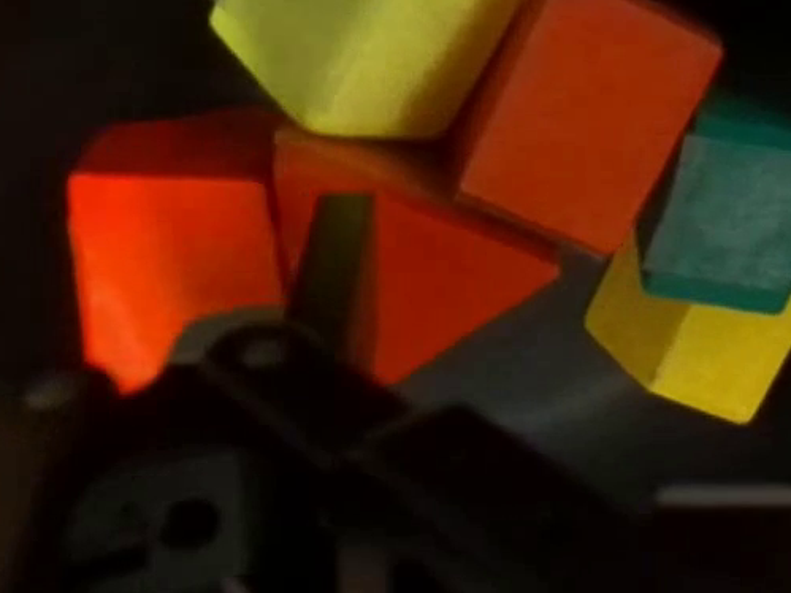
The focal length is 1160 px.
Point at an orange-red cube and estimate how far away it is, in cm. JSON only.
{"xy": [592, 111], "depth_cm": 16.4}
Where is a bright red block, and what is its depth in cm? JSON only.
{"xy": [178, 251], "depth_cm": 15.8}
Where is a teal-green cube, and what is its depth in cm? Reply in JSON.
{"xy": [745, 214], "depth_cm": 17.5}
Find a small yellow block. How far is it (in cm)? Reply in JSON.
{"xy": [709, 359], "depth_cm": 19.7}
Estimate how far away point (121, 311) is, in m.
0.159
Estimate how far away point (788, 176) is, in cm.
17.2
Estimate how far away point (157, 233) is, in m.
0.157
